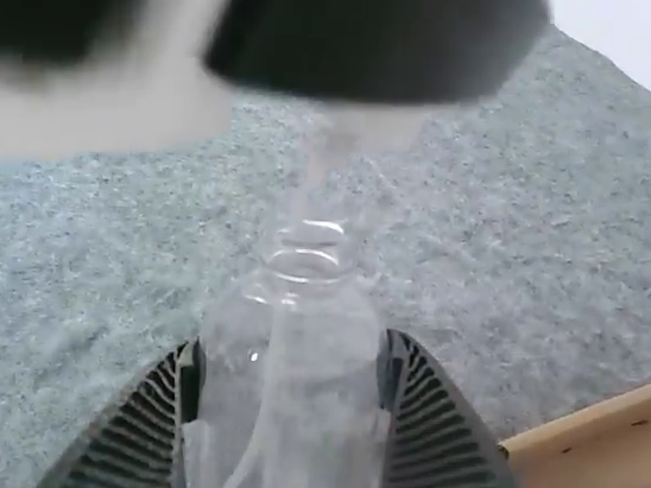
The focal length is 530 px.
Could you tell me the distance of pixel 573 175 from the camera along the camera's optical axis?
0.328 metres

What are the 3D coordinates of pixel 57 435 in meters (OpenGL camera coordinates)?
(-0.108, -0.077, -0.215)

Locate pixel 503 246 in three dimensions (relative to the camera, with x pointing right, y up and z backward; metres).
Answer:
(0.096, -0.001, -0.292)

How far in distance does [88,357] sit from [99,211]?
82 mm

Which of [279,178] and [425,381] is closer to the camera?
[425,381]

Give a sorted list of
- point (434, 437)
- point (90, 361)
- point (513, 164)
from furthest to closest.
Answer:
point (513, 164) > point (90, 361) > point (434, 437)

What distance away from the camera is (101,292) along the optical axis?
0.253 m

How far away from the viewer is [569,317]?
270mm

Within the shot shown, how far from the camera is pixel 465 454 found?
8.9cm

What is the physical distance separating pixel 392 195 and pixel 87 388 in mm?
183

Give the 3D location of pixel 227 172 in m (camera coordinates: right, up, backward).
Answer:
(-0.056, 0.041, -0.304)

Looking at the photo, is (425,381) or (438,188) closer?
(425,381)

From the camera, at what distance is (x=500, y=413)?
0.779 ft

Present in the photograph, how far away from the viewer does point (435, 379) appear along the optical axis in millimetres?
110

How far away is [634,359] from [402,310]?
114mm

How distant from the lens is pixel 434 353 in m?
0.251

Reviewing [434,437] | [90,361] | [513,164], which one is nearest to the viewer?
[434,437]

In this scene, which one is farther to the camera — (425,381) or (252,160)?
(252,160)

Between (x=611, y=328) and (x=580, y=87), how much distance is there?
0.189m

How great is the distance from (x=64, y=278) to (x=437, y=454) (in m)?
0.220

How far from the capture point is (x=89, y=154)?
0.302 meters

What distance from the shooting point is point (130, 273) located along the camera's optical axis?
26.0 centimetres

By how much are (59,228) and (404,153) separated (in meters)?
0.196
